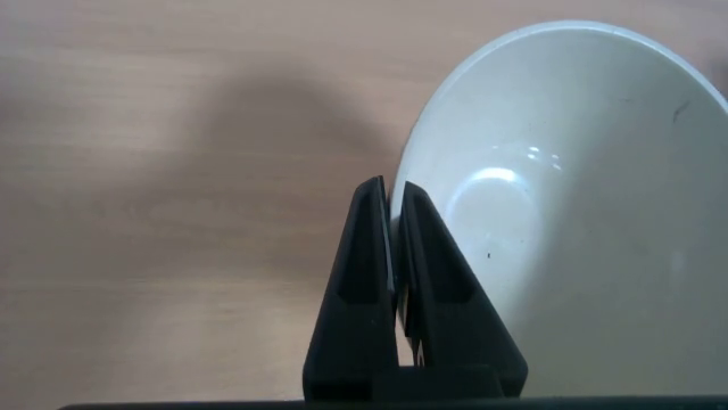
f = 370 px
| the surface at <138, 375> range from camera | 18.8 cm |
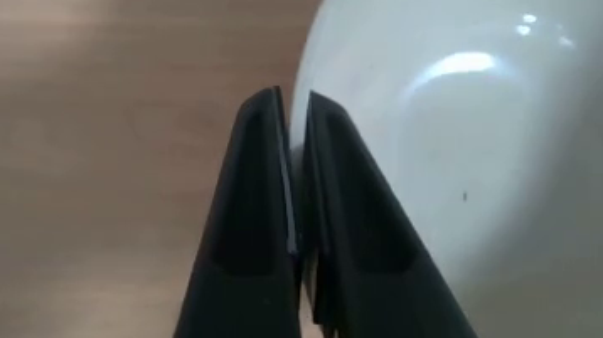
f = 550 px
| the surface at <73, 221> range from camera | 16.2 cm |
